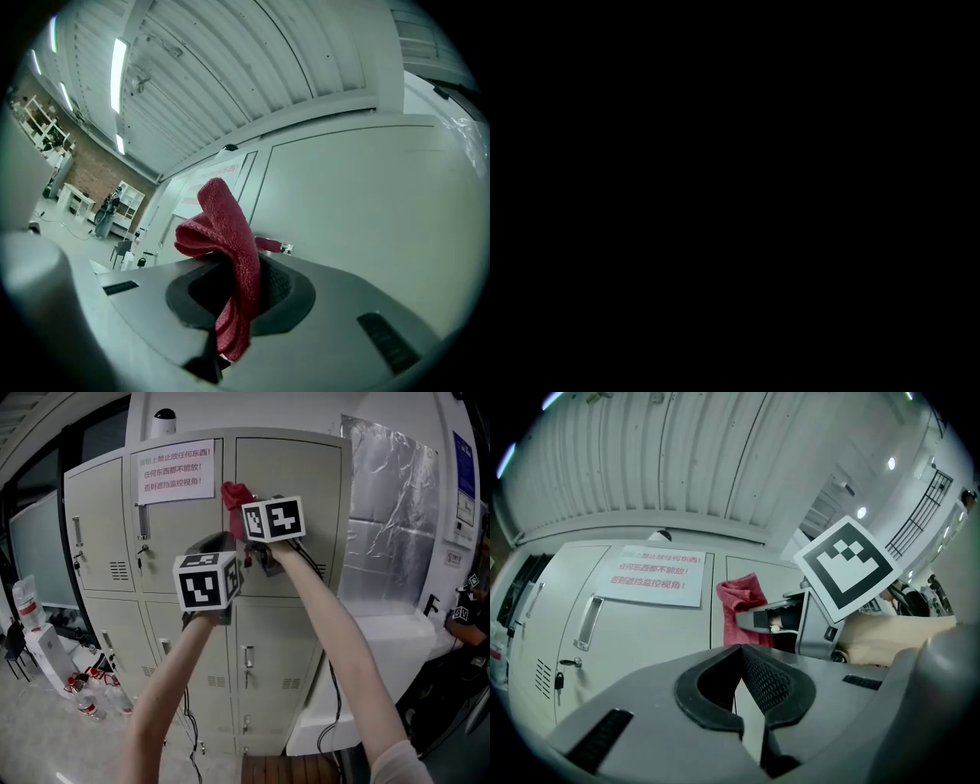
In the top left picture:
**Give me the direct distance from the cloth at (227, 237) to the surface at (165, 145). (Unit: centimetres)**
296.8

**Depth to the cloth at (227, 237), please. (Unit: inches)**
2.9

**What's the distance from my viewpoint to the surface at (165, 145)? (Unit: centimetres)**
218.5

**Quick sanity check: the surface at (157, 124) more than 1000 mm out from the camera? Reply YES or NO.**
YES

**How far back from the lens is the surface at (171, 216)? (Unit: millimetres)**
292

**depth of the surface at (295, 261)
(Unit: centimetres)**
7.0

